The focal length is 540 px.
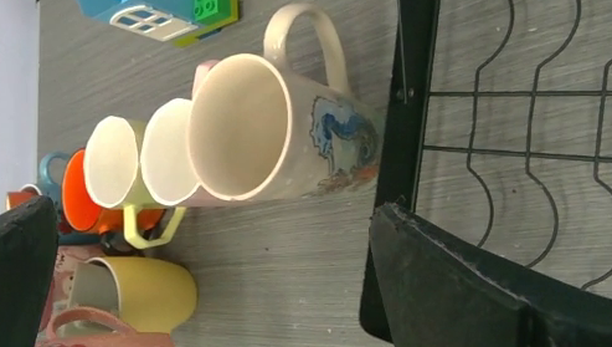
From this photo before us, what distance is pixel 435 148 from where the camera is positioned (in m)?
0.38

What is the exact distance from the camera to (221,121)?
0.37 meters

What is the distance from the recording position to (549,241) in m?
0.36

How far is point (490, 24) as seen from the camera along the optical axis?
38.6 centimetres

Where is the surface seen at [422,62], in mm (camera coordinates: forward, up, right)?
(372, 74, 76)

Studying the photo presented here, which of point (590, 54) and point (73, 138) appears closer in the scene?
point (590, 54)

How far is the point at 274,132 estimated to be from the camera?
1.316 ft

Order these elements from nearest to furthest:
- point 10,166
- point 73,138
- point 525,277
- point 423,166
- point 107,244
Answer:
point 525,277
point 423,166
point 107,244
point 73,138
point 10,166

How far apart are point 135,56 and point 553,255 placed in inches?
19.24

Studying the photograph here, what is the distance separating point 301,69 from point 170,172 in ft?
0.49

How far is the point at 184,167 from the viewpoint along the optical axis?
41.8 centimetres

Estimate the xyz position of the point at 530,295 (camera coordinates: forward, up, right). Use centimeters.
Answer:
(8.9, -1.8, 3.4)

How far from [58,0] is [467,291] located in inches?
32.39

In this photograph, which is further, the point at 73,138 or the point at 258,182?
the point at 73,138

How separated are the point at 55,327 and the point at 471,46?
0.37 meters

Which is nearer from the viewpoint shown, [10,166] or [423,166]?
[423,166]

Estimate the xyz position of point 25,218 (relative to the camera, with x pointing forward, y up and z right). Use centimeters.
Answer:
(11.8, -1.1, -6.6)

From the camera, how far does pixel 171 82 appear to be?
0.58 m

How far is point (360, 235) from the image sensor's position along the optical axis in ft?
1.43

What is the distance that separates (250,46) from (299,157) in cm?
23.2

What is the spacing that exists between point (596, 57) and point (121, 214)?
1.345 ft

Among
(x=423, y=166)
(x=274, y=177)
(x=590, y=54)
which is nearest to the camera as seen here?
(x=274, y=177)

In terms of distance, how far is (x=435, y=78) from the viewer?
408 millimetres
